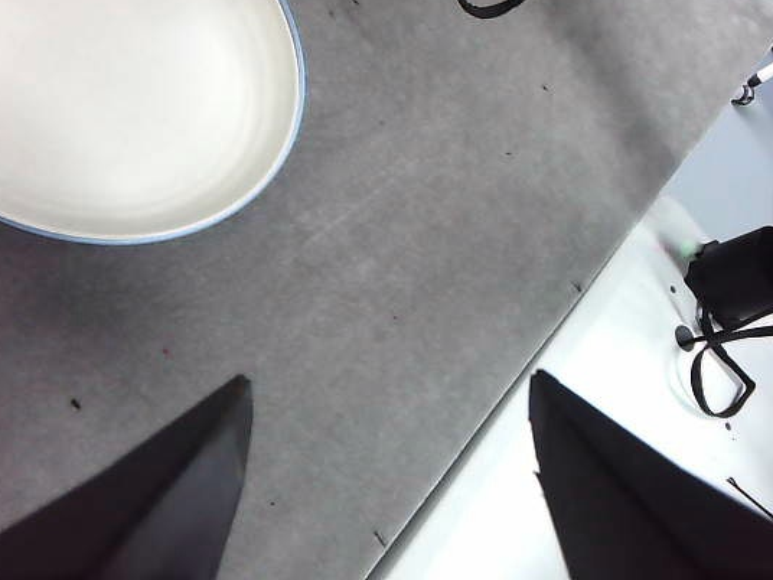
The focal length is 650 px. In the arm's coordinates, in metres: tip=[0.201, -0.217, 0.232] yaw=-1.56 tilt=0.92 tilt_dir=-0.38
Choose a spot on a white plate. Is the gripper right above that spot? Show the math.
White plate: pixel (78, 45)
Spot straight below the gripper: (185, 494)
Gap right in the picture ≈ -0.083 m
Gap up in the picture ≈ 0.188 m
Picture right, in the arm's axes = (cos(yaw), sin(yaw)) = (cos(-1.56), sin(-1.56)) = (0.011, -1.000)
Picture up, in the arm's axes = (-sin(yaw), cos(yaw)) = (1.000, 0.011)
Move = gap right × picture right + gap up × picture up = -0.083 × (0.011, -1.000) + 0.188 × (1.000, 0.011) = (0.187, 0.085) m
Target = tip + move = (0.201, -0.217) + (0.187, 0.085) = (0.388, -0.132) m
Distance to move = √(0.187² + 0.085²) = 0.205 m
Lined up (within 0.02 m)? 0.205 ≥ 0.02, so no
